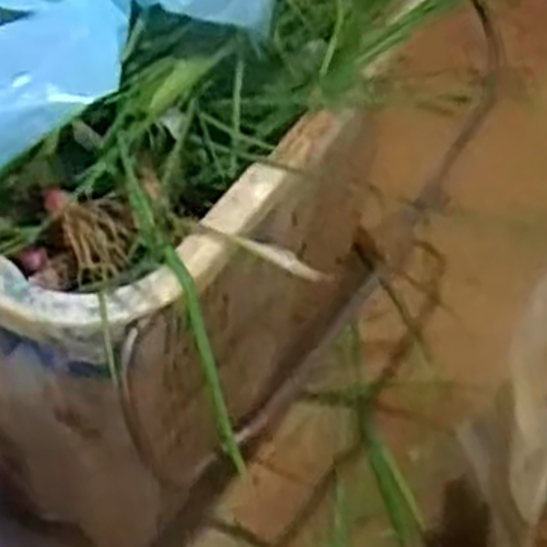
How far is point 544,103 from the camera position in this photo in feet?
4.64

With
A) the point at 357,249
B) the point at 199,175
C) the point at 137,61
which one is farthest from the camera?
the point at 357,249

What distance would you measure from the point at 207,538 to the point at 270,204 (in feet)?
1.21

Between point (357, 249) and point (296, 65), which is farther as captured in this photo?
point (357, 249)

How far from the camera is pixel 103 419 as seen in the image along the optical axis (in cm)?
70.1

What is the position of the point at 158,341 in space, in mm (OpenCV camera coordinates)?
(-70, 42, 663)

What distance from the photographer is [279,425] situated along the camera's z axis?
0.97 metres

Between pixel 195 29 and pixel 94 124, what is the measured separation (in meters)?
0.10

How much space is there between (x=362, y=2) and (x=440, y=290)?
386mm

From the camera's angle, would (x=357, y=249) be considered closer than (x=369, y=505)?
No

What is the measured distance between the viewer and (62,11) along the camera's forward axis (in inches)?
25.55

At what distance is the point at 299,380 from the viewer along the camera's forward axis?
98.0 cm

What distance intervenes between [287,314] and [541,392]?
270mm

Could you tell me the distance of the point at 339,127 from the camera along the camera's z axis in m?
0.71

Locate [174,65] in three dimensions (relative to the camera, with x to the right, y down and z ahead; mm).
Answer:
(-63, -131, 687)

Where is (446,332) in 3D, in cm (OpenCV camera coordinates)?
(17.5, 6.0, 112.6)

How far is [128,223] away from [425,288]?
51.8 centimetres

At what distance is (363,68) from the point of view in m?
0.72

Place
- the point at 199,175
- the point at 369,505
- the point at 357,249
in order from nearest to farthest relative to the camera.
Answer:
the point at 199,175
the point at 369,505
the point at 357,249

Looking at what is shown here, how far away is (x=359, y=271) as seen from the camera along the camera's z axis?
109.7 cm

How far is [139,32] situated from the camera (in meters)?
0.67

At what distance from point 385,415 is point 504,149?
22.41 inches
